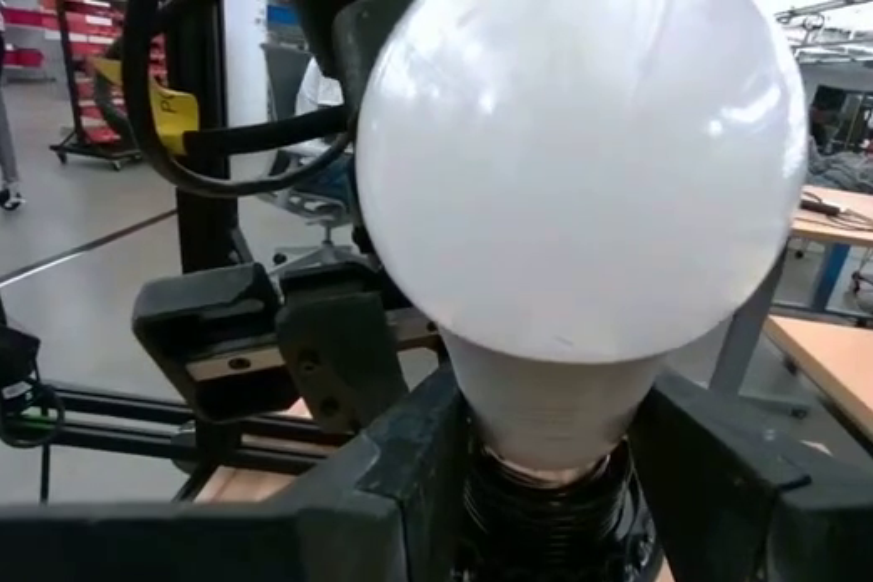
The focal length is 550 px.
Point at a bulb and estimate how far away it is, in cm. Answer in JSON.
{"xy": [582, 149], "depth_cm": 6.0}
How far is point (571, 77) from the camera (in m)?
0.06
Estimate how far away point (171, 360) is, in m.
0.14
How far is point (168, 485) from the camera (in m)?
0.58
